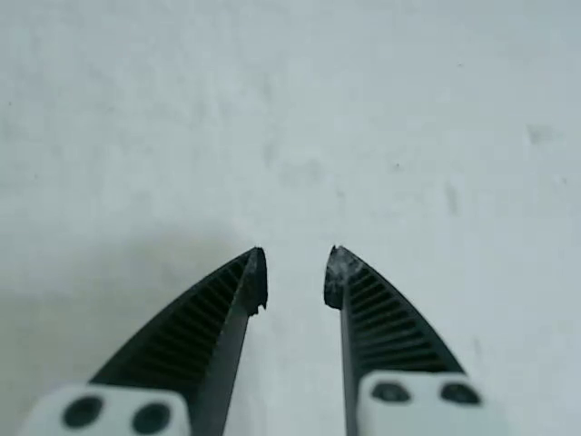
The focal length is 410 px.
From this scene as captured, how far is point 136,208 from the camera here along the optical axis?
16.9 cm

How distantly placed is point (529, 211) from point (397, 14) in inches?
5.09

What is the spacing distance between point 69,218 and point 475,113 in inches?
8.20

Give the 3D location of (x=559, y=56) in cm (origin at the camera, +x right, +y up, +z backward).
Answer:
(16.4, 10.1, -25.7)

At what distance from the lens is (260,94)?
19.4 cm

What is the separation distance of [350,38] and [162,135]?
0.359 ft

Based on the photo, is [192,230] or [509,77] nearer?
[192,230]

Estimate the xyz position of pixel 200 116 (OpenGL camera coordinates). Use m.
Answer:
(-0.044, 0.046, -0.184)

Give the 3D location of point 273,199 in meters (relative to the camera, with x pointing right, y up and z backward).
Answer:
(-0.011, 0.009, -0.185)

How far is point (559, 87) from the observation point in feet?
0.827

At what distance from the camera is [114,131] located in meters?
0.173

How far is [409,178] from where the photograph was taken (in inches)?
8.14

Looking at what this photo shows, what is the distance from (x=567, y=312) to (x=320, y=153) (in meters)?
0.157

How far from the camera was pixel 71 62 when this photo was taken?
173 millimetres

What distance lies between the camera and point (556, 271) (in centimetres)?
22.3

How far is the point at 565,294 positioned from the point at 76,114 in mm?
255

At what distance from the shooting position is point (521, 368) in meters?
0.203

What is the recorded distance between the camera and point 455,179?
21.6 centimetres

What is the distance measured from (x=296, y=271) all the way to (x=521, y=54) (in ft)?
0.637
